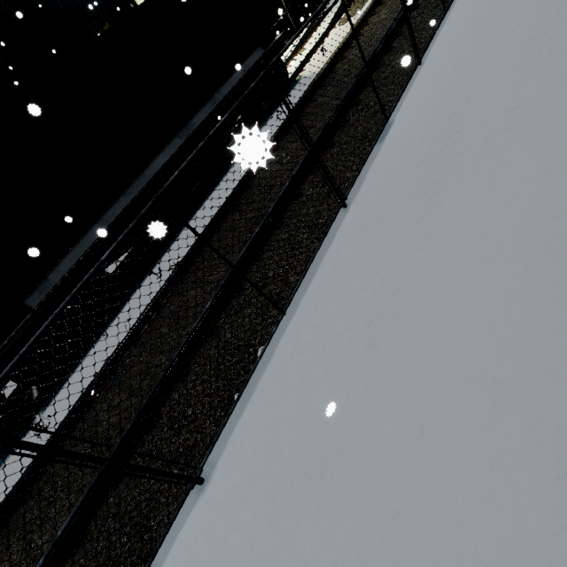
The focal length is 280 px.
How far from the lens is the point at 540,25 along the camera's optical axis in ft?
15.9

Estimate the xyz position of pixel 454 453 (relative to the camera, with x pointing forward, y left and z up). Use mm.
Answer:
(2279, -1378, -1364)

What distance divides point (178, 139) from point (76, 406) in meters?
6.75

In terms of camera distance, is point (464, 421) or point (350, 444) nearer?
point (464, 421)

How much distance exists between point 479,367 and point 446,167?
3018mm

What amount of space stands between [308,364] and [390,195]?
2.85m

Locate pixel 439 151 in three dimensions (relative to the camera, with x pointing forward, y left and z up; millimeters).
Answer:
(4289, -2366, 2004)

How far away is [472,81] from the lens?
15.1 ft

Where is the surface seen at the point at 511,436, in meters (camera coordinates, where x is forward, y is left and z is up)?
(2.15, -1.73, -1.16)

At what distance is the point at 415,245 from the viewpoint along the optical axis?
147 inches

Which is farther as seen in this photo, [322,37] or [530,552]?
[322,37]

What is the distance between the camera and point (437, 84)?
16.7 feet

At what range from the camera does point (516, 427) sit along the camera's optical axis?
216 cm

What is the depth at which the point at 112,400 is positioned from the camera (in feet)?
16.1

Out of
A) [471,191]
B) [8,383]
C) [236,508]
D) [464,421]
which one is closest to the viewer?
[464,421]

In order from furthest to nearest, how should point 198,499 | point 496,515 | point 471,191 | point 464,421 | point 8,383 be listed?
1. point 8,383
2. point 471,191
3. point 198,499
4. point 464,421
5. point 496,515

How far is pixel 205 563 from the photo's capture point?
2.54 metres

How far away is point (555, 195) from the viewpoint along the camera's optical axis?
3.03 metres

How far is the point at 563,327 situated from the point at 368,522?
228 cm

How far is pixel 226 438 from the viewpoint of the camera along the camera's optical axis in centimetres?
324

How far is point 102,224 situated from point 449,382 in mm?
7460

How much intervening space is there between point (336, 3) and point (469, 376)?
838 inches

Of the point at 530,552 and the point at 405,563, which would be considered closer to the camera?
the point at 530,552
